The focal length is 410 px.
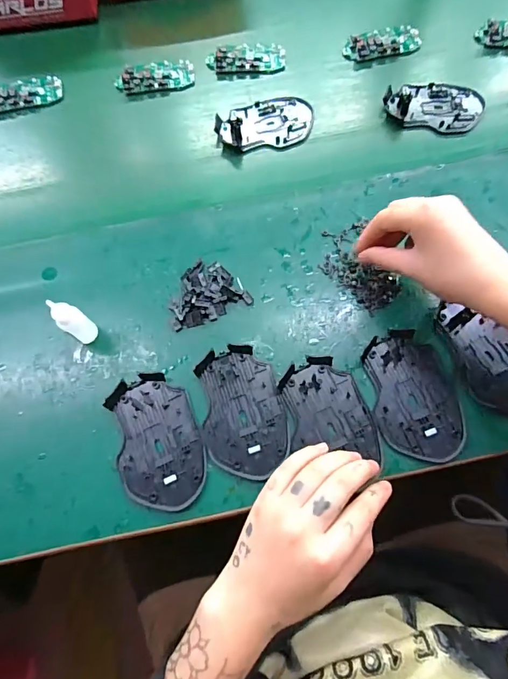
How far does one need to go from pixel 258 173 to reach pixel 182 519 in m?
0.36

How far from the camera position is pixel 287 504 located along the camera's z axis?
0.29m

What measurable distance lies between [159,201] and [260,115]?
165 mm

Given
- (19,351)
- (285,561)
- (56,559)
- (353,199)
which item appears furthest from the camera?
(56,559)

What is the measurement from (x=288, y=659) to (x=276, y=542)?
0.14 m

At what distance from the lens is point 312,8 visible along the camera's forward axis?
0.54m

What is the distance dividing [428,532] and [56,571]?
104.4 cm

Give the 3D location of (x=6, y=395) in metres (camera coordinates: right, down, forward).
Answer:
(-0.231, 0.052, 0.381)

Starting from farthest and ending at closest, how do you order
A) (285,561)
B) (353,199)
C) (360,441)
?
(353,199)
(360,441)
(285,561)

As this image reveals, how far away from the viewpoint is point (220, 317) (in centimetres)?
39.5

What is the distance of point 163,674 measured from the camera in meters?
0.30

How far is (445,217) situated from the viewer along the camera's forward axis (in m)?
0.31

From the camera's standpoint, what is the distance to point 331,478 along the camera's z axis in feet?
0.96

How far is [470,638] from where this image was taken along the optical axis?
1.019 ft

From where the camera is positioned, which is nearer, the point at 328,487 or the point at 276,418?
the point at 328,487

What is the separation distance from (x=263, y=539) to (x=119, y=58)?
1.936ft

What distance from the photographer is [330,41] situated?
518mm

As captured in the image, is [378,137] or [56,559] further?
[56,559]

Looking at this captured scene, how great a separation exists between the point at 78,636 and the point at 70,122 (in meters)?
1.24

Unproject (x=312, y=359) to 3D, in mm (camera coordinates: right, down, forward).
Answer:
(54, 18, 370)

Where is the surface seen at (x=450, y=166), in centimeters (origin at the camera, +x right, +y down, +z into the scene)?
(21.6, -19.0, 44.1)

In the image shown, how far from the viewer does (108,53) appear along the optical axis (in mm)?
528

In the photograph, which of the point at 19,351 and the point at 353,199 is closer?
the point at 19,351
